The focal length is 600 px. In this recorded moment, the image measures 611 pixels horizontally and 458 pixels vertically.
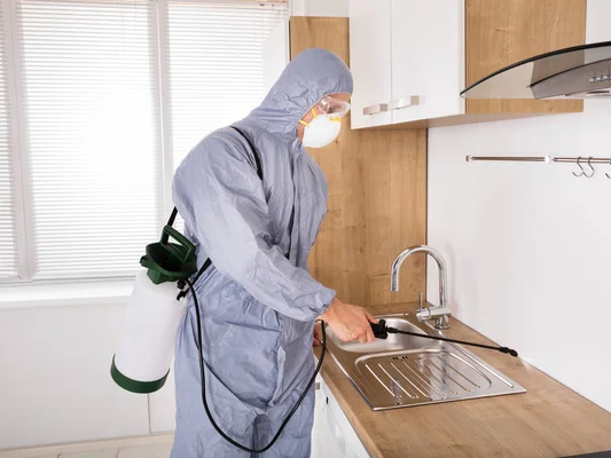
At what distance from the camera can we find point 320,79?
1.47 metres

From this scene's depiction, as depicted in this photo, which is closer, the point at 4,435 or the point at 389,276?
the point at 389,276

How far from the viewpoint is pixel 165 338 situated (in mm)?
1526

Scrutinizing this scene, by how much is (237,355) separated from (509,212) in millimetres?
870

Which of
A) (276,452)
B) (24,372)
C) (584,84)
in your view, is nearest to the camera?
(584,84)

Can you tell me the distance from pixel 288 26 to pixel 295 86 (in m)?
0.79

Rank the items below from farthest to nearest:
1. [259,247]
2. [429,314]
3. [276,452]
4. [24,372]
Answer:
[24,372] > [429,314] > [276,452] > [259,247]

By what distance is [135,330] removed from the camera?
152 centimetres

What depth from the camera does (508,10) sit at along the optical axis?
1.34 meters

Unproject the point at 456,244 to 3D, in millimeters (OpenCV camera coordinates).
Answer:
(528, 54, 2084)

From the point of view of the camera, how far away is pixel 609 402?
52.6 inches

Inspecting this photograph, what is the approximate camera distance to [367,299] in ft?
7.68

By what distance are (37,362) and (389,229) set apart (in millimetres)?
1740

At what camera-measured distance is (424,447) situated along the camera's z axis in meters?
1.23

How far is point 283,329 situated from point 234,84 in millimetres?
1833

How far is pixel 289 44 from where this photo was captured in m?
2.18

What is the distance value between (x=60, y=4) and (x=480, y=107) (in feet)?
7.54

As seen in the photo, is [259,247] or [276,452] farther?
[276,452]

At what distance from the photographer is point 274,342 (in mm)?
1502

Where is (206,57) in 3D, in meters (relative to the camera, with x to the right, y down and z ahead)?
(-0.49, -0.85, 2.98)

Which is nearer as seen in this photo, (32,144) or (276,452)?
(276,452)

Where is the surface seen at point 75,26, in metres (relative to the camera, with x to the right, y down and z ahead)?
(-1.10, -0.96, 2.89)

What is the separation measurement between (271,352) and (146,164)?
5.81 ft
